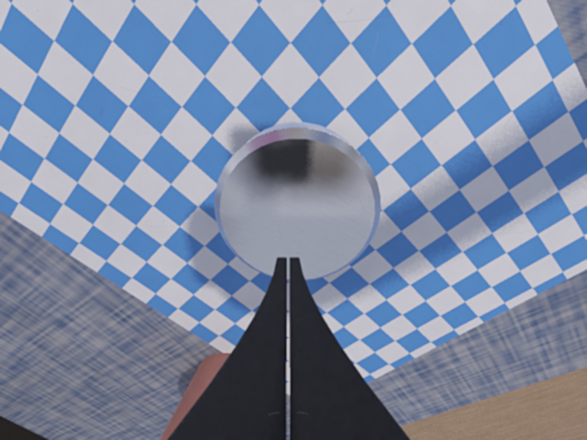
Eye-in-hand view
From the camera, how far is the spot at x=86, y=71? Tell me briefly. Approximately 13.4 centimetres.
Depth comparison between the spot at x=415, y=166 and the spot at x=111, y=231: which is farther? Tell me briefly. The spot at x=111, y=231 is the more distant one.
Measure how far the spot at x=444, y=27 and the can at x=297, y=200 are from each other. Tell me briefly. Somewhere around 10.7 centimetres.
